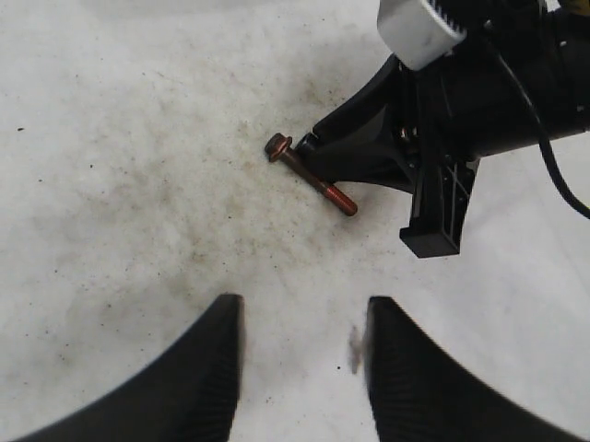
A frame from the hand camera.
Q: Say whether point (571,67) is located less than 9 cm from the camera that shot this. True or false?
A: false
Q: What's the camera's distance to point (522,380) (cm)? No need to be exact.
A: 33 cm
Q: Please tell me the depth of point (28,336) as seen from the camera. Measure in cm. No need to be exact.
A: 20 cm
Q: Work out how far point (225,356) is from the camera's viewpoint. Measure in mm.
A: 96 mm
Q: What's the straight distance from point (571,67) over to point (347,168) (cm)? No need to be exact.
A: 12 cm
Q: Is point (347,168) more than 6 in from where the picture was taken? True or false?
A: true
